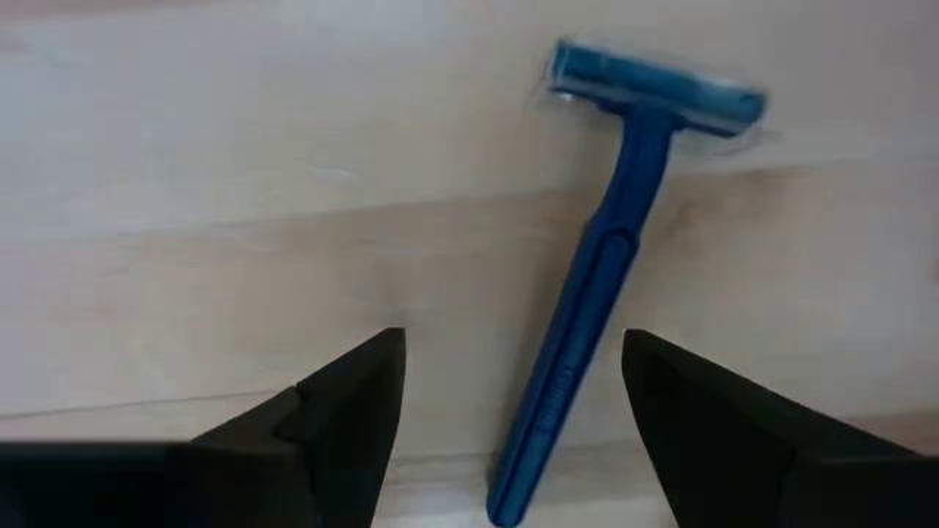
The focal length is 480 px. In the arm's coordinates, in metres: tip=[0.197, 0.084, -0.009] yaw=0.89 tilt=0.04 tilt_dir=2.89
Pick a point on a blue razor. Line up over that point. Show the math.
Blue razor: pixel (587, 310)
Spot straight below the gripper: (514, 339)
Offset right in the picture ≈ 0.014 m
Offset up in the picture ≈ 0.011 m
Picture right, in the arm's axes = (cos(yaw), sin(yaw)) = (cos(0.89), sin(0.89)) = (0.629, 0.777)
Picture up, in the arm's axes = (-sin(yaw), cos(yaw)) = (-0.777, 0.629)
Move = offset right * picture right + offset up * picture up = 0.014 * (0.629, 0.777) + 0.011 * (-0.777, 0.629) = (0.000, 0.018) m
New position = tip + move = (0.197, 0.084) + (0.000, 0.018) = (0.197, 0.102) m
Distance to move = sqrt(0.000^2 + 0.018^2) = 0.018 m
Lined up to begin with (within 0.02 m)? 0.018 < 0.02, so yes
